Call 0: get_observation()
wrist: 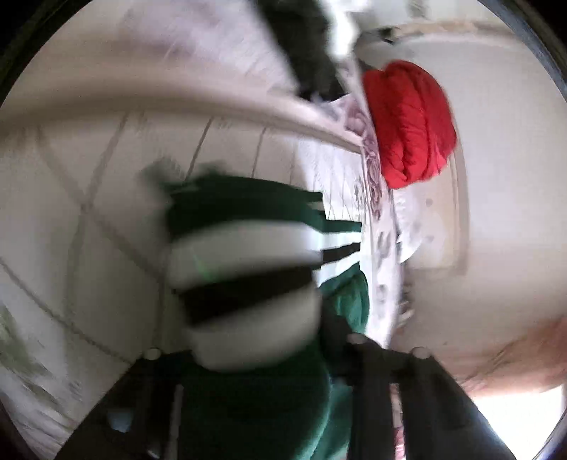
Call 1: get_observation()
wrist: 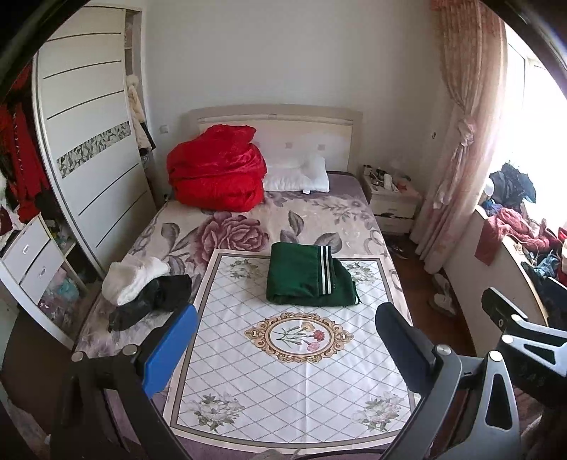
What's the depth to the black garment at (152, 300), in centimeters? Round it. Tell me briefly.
72cm.
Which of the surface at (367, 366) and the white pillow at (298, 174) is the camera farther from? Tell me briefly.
It's the white pillow at (298, 174).
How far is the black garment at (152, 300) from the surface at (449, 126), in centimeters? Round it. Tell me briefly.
I get 219cm.
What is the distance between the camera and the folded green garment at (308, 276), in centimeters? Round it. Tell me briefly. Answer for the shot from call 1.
Approximately 87cm.
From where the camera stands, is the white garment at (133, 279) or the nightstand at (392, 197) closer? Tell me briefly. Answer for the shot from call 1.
That's the white garment.
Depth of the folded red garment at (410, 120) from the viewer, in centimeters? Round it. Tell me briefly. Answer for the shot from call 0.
66cm, roughly.
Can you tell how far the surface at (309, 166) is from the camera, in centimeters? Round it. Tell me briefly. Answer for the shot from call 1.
155cm from the camera.
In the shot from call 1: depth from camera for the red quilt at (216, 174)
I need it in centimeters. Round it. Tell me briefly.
Roughly 118cm.
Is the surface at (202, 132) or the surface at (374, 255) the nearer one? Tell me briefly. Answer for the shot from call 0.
It looks like the surface at (202, 132) is nearer.
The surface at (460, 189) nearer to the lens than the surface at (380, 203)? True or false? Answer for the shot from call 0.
false
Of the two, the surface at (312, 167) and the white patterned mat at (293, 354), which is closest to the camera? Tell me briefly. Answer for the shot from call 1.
Closer: the white patterned mat at (293, 354)
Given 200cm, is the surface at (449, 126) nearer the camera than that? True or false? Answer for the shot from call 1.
true
